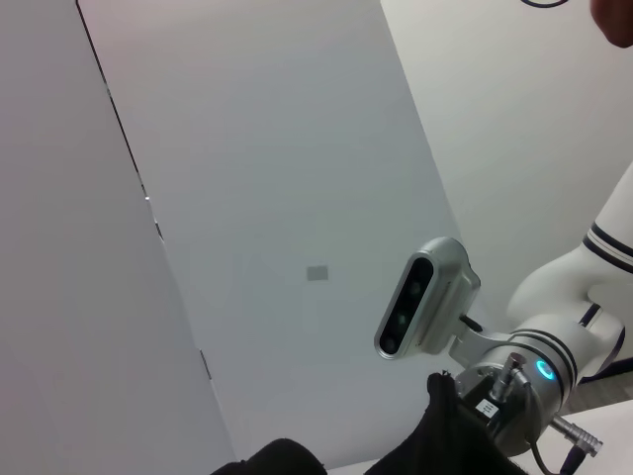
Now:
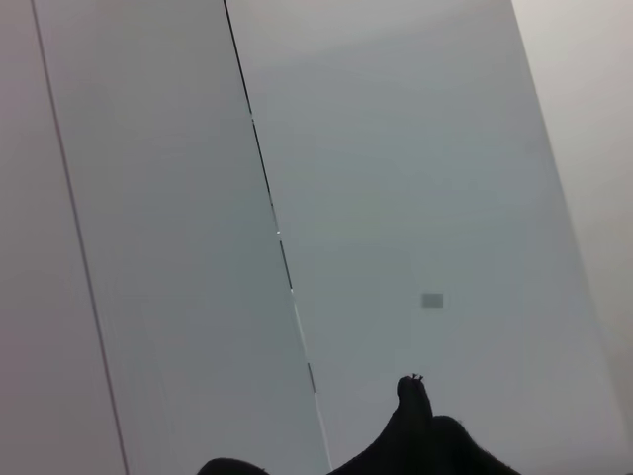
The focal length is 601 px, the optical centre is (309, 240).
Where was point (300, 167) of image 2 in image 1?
[169, 149]
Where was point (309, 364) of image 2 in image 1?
[201, 353]
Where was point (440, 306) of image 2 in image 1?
[324, 277]
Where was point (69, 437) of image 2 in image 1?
out of view
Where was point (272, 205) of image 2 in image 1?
[144, 191]
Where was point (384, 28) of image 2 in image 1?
out of view
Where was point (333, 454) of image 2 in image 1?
[235, 439]
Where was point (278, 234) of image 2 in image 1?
[154, 221]
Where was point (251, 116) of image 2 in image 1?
[110, 97]
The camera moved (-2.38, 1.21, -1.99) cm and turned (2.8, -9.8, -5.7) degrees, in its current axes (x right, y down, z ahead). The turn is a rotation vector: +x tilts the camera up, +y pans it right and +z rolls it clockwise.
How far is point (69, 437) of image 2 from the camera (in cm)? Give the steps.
Match in image 1: out of view, so can't triangulate
Depth by eye ≈ 50.6 cm
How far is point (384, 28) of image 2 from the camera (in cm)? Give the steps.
Match in image 1: out of view, so can't triangulate
Depth by eye ≈ 90.6 cm
